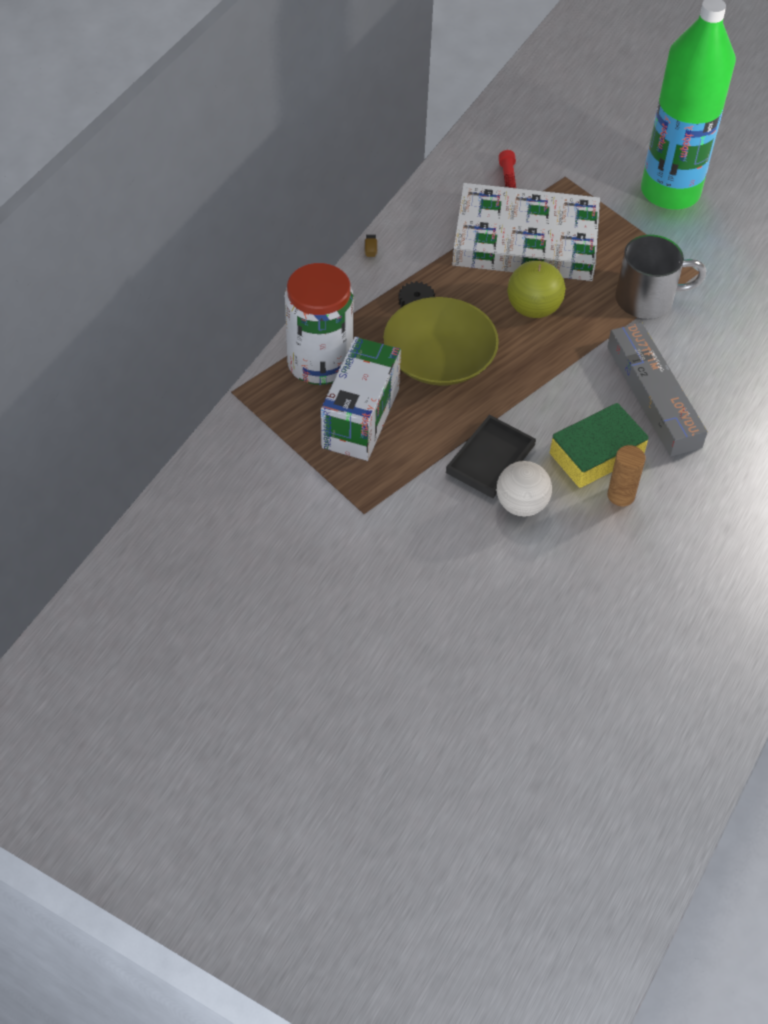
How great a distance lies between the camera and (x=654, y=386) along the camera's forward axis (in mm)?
1907

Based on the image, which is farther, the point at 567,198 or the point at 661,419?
the point at 567,198

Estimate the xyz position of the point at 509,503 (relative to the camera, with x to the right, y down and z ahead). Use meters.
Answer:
(0.150, -0.010, 1.788)

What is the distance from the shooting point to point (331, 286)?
1840mm

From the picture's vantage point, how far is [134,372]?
2.396 m

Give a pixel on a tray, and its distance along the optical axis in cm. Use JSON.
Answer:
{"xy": [489, 455], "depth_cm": 187.3}

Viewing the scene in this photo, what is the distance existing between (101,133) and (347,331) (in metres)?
0.462

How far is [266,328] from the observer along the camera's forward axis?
2.782 meters

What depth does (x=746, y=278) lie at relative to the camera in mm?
2071

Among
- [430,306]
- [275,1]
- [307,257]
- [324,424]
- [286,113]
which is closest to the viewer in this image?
[324,424]

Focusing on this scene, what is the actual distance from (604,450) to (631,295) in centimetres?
27.1

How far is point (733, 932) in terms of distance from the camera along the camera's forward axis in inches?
93.00

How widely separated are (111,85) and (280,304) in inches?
41.83

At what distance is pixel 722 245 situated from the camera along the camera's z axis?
210.8cm

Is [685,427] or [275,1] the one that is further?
[275,1]

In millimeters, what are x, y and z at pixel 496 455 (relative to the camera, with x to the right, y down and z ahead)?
(141, -71, 1873)

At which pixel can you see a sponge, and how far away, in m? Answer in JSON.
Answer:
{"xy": [595, 443], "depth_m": 1.846}

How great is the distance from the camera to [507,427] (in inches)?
74.37

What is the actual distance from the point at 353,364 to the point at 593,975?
2.559ft
